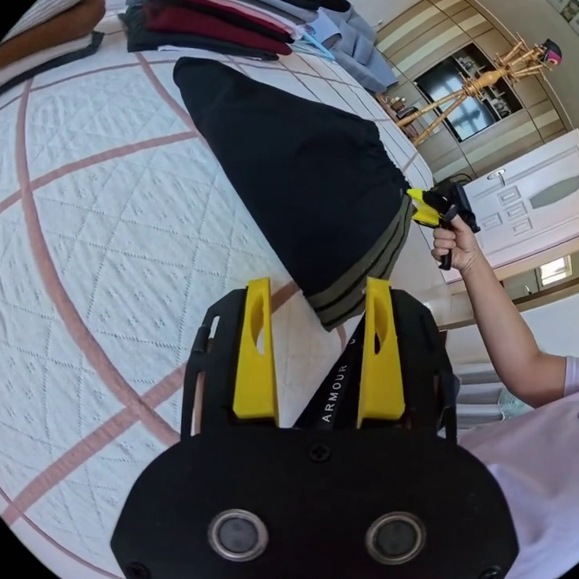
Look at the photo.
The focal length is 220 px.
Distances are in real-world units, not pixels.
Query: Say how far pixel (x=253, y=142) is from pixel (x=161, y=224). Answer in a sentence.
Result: distance from pixel (x=253, y=142) to pixel (x=161, y=224) is roughly 156 mm
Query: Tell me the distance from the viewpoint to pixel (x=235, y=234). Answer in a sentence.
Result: The estimated depth of pixel (x=235, y=234) from the camera is 228 mm.
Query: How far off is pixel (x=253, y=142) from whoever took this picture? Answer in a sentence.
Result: The estimated depth of pixel (x=253, y=142) from the camera is 243 mm.
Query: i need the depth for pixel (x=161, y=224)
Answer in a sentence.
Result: The distance from the camera to pixel (x=161, y=224) is 185 mm.
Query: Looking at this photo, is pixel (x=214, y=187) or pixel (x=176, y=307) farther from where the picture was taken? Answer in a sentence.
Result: Of the pair pixel (x=214, y=187) and pixel (x=176, y=307), the one farther out is pixel (x=214, y=187).
